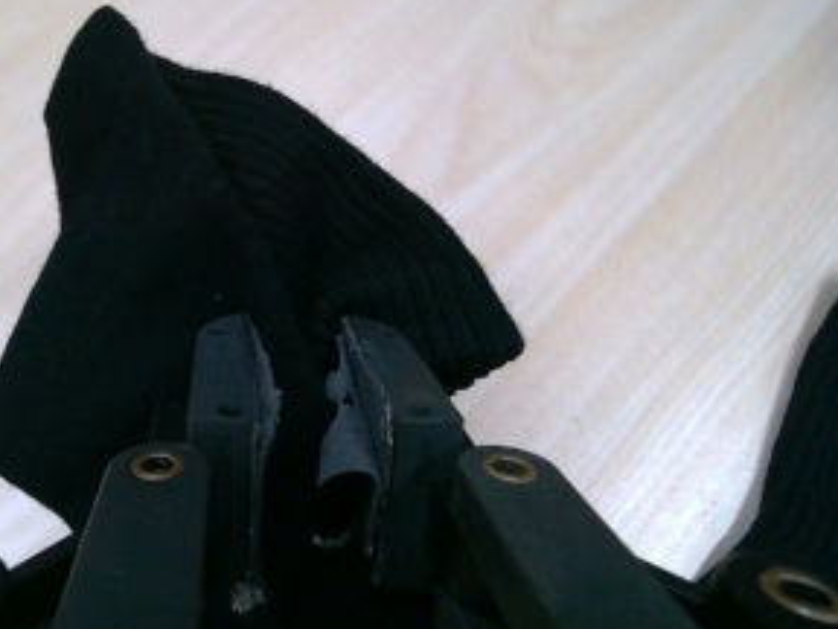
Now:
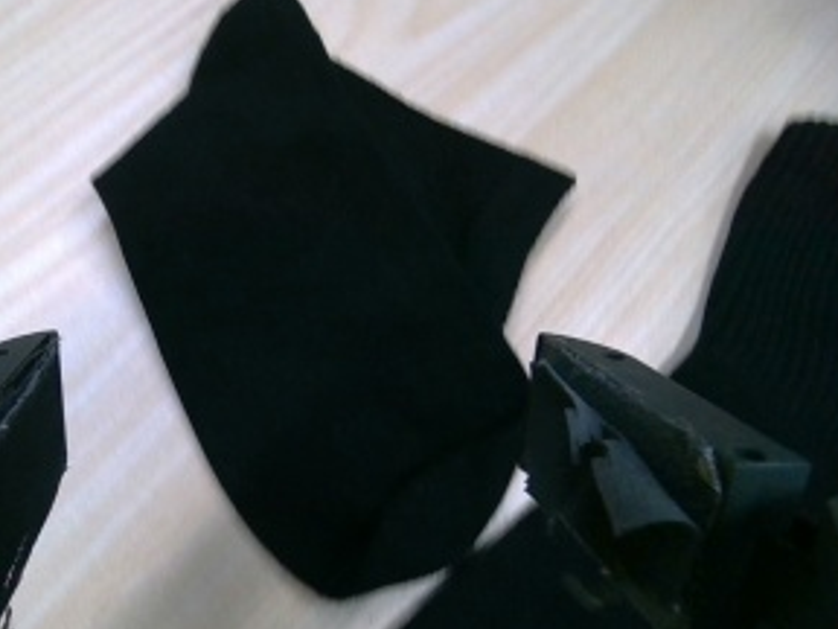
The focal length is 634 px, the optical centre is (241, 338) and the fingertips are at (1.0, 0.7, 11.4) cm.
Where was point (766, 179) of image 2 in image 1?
[834, 331]
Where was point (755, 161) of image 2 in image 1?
[822, 309]
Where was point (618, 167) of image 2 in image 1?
[666, 322]
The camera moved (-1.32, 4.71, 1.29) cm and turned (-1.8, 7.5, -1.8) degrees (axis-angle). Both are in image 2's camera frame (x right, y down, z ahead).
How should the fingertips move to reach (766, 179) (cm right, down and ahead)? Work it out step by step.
Match in image 1: (834, 331)
Lens distortion: small
Without the rotation = (834, 331) rotated by (1.8, -7.5, 1.8) degrees = (695, 328)
Shift in y = 328 − 179 = 149 px
Pixels from centre = 328 − 338 = -10 px
Depth = (focal length × move down − pixels from centre × move ahead) / shift = (634 × 4.71 − (-10) × 1.29) / 149 = (2986.14 − (-12.9)) / 149 = 2999.04 / 149 = 20.1 cm
Right of the camera ≈ 16.8 cm
Down from the camera ≈ -5.1 cm
Offset = (right, down, depth) − fingertips = (16.8, -5.1, 20.1) − (1.0, 0.7, 11.4) = (15.8, -5.8, 8.7) cm
Between the fingers? no
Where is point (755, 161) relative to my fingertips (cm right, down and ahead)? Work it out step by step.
Match in image 1: (822, 309)
Lens distortion: small
Without the rotation = (822, 309) rotated by (1.8, -7.5, 1.8) degrees = (686, 308)
Shift in y = 308 − 161 = 147 px
Pixels from centre = 308 − 338 = -30 px
Depth = (focal length × move down − pixels from centre × move ahead) / shift = (634 × 4.71 − (-30) × 1.29) / 147 = (2986.14 − (-38.7)) / 147 = 3024.84 / 147 = 20.6 cm
Right of the camera ≈ 16.9 cm
Down from the camera ≈ -5.8 cm
Offset = (right, down, depth) − fingertips = (16.9, -5.8, 20.6) − (1.0, 0.7, 11.4) = (15.9, -6.5, 9.2) cm
Between the fingers? no
